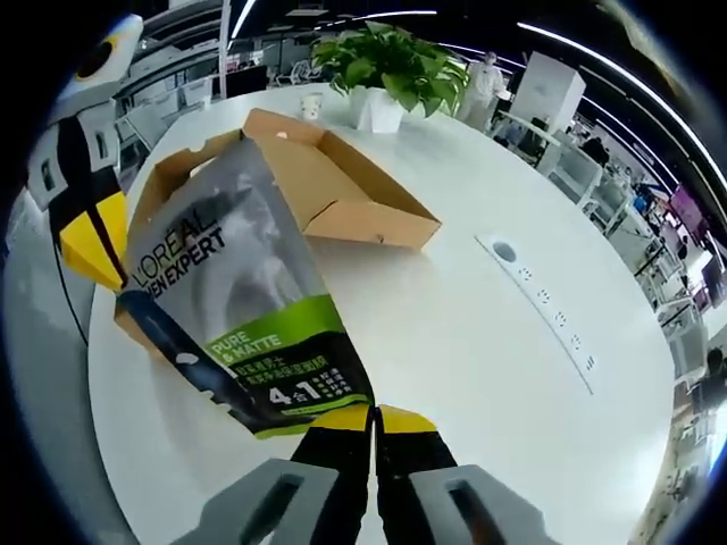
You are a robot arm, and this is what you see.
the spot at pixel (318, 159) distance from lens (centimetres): 32.2
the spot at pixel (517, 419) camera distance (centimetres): 18.0
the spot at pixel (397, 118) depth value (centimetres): 48.5
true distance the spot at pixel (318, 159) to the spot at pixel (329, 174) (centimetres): 6.0
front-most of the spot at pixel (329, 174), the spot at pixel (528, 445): spot at pixel (528, 445)
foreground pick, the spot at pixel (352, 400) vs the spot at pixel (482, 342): spot at pixel (352, 400)
